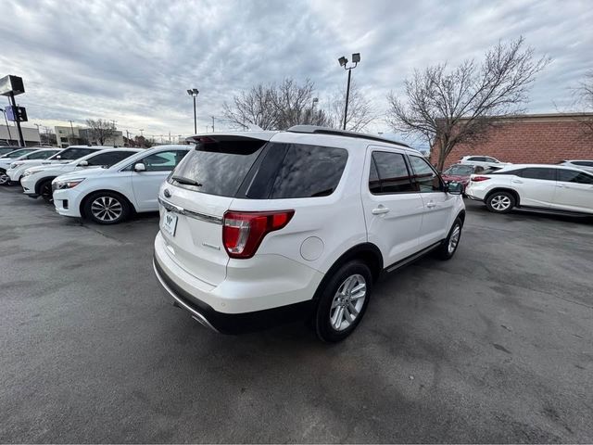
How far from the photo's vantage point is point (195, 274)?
2.01 metres

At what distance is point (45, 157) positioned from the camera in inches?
468

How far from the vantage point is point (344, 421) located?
5.76ft

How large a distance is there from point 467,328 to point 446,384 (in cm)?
96

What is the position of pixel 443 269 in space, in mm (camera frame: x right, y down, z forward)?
(2365, 753, 4293)

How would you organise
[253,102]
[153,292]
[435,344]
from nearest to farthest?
[435,344], [153,292], [253,102]

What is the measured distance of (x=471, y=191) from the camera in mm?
9781

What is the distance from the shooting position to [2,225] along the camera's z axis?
5715mm

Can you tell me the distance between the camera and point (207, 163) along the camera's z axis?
2238mm

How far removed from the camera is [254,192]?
1777 millimetres

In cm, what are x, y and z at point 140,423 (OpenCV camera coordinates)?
(-99, 127, 168)

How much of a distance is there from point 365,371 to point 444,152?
17397 mm

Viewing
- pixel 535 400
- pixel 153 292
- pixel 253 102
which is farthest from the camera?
pixel 253 102

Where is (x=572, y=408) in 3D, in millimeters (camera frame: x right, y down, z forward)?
(1950, 1314, 1886)

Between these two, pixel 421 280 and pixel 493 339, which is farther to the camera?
pixel 421 280

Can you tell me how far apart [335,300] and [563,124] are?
2674cm

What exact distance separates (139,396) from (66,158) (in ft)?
35.6

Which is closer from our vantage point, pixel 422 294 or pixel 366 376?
pixel 366 376

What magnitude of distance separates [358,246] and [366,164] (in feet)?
2.45

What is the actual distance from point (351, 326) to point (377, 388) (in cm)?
61

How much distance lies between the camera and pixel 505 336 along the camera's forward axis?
2686 millimetres

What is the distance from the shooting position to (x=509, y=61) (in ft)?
43.2

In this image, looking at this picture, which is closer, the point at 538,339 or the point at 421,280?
the point at 538,339
